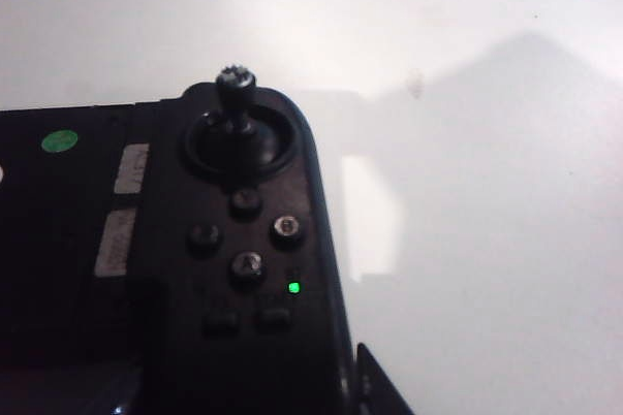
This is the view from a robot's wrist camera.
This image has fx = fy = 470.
> Left/right offset of the thumbstick at column 236, row 90 with respect to the end effector (meters)?
left by 0.006 m
> Left/right offset of the green light at column 292, row 287 with respect to the end effector (meters)?
right by 0.008 m
> Would the thumbstick at column 236, row 90 remain out ahead of the end effector after it moves 0.08 m forward? (Y/N)
N
